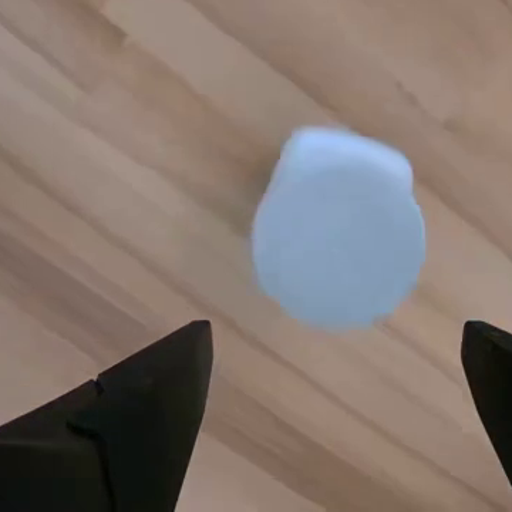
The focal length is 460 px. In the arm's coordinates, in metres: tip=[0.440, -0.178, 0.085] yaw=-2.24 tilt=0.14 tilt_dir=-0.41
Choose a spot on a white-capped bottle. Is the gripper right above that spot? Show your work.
White-capped bottle: pixel (340, 228)
Spot straight below the gripper: (344, 333)
Error right in the picture ≈ -0.001 m
Error up in the picture ≈ 0.026 m
Picture right, in the arm's axes = (cos(yaw), sin(yaw)) = (cos(-2.24), sin(-2.24)) = (-0.620, -0.784)
Picture up, in the arm's axes = (-sin(yaw), cos(yaw)) = (0.784, -0.620)
Move = error right * picture right + error up * picture up = -0.001 * (-0.620, -0.784) + 0.026 * (0.784, -0.620) = (0.021, -0.015) m
Target = tip + move = (0.440, -0.178) + (0.021, -0.015) = (0.461, -0.193) m
Distance to move = sqrt(0.021^2 + (-0.015)^2) = 0.026 m
Lined up (within 0.02 m)? 0.026 >= 0.02, so no
